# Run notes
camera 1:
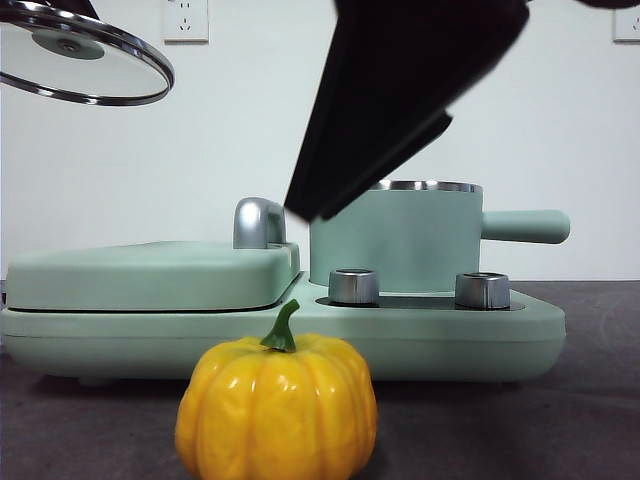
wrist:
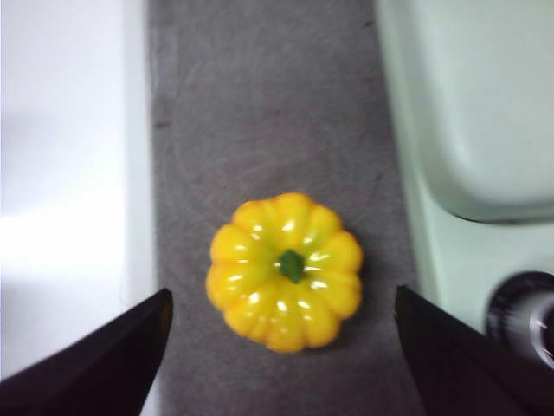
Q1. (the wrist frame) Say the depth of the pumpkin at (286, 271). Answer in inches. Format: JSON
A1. {"result_in": 7.1}

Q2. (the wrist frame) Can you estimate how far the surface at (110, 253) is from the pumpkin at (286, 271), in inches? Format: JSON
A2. {"result_in": 4.8}

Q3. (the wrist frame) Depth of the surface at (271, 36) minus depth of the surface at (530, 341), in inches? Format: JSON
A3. {"result_in": 4.3}

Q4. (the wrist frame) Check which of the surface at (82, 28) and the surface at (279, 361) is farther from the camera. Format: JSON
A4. {"result": "surface at (82, 28)"}

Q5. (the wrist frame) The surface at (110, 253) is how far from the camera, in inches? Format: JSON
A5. {"result_in": 9.4}

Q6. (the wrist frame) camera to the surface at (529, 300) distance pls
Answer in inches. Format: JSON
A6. {"result_in": 6.5}

